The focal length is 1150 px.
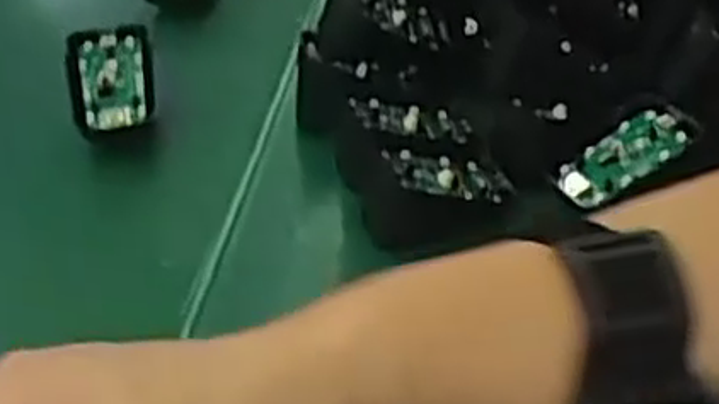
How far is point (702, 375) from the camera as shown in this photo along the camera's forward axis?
0.33 m

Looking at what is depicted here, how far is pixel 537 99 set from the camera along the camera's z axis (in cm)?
54.3

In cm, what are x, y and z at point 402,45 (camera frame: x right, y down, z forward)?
(2.2, -7.8, 56.9)

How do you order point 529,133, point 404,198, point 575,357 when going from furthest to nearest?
point 529,133
point 404,198
point 575,357

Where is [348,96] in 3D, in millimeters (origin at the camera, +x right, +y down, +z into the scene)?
(-5, -49, 535)

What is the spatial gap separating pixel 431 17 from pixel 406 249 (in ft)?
0.48

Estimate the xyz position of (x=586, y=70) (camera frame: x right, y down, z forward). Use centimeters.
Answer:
(11.1, -6.4, 55.3)

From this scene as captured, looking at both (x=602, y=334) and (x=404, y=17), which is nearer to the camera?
(x=602, y=334)

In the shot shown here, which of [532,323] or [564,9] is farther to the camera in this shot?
[564,9]

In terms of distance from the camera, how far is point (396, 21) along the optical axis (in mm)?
569

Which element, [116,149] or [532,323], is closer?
[532,323]

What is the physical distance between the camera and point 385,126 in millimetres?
532

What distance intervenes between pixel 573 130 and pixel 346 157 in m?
0.11

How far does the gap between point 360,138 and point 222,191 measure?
10.5 centimetres

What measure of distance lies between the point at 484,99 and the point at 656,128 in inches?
3.35

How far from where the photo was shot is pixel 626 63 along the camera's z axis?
22.07 inches

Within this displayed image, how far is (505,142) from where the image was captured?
534 millimetres

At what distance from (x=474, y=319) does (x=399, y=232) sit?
175mm

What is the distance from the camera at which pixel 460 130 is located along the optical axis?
546 mm

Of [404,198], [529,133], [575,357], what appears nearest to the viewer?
[575,357]

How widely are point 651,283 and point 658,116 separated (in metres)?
0.22

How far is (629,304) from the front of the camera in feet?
1.06

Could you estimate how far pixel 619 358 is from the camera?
1.063 ft
